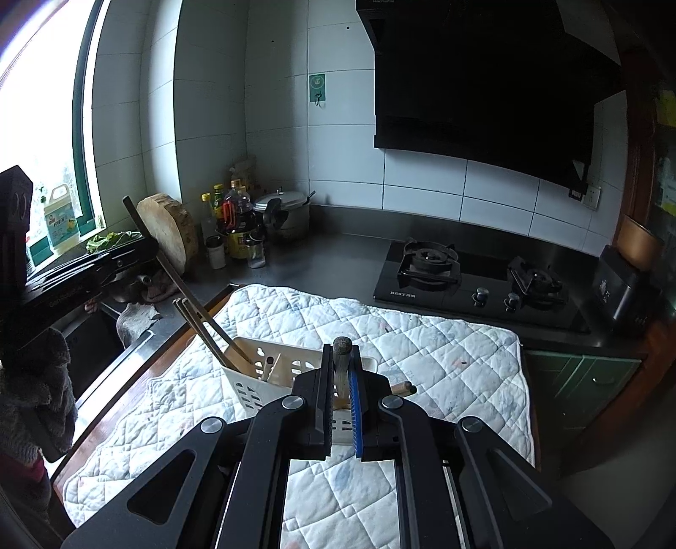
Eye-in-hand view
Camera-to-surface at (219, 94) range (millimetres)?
782mm

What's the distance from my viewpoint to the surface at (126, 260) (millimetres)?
145mm

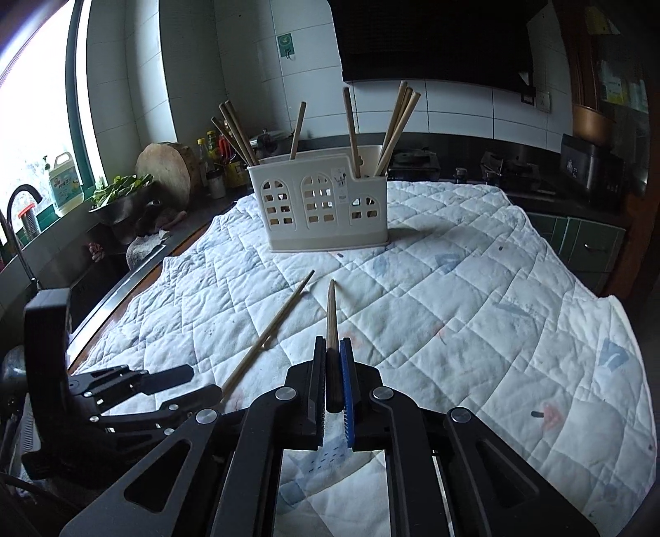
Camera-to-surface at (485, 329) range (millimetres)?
221mm

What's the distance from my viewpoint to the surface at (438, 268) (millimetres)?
313mm

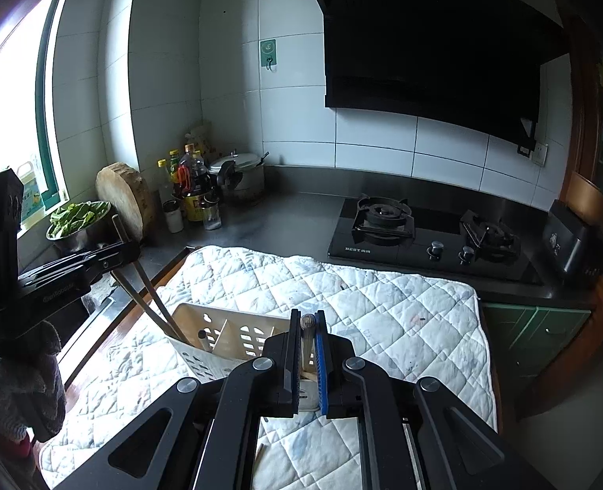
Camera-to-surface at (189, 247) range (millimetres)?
713mm

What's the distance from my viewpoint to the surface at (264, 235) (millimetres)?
757mm

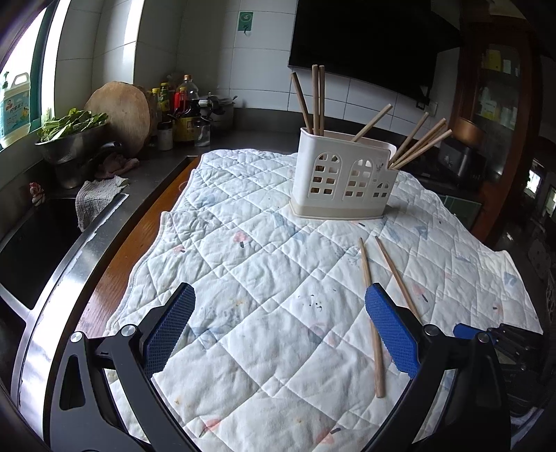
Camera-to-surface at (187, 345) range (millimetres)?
168mm

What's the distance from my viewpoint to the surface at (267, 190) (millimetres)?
445mm

